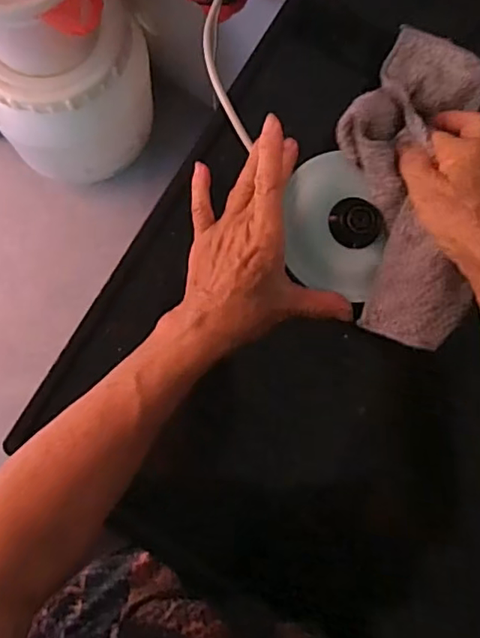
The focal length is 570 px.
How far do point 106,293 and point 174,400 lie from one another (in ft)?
0.35

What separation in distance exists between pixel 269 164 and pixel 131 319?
0.516 feet

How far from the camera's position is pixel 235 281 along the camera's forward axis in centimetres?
37.4

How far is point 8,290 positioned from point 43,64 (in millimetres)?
629

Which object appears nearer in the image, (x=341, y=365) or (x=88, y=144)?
(x=341, y=365)

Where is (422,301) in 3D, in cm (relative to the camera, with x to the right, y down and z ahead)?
(12.0, -1.5, 40.0)

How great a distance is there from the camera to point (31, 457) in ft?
1.05

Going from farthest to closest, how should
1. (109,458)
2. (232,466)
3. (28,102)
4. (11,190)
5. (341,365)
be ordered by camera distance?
(11,190) → (232,466) → (28,102) → (341,365) → (109,458)

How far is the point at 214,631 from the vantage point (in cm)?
36.5

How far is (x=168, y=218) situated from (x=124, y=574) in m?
0.26

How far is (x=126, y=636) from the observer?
1.013 ft

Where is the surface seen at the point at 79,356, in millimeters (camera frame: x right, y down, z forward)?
(-118, 26, 416)

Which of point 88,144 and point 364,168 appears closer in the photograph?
point 364,168

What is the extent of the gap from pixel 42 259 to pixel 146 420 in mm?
1021

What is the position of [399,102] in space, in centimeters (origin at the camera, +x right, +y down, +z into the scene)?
(11.3, -15.5, 40.0)

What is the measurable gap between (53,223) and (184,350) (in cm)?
102.0

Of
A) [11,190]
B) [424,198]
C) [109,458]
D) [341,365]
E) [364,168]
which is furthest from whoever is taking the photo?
[11,190]

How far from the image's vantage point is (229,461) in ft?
2.89

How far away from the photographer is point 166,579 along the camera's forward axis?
431 mm

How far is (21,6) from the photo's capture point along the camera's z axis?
1.832 feet

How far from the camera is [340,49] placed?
64.3 cm

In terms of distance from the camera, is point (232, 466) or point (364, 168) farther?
point (232, 466)

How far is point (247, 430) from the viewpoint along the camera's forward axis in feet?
2.90
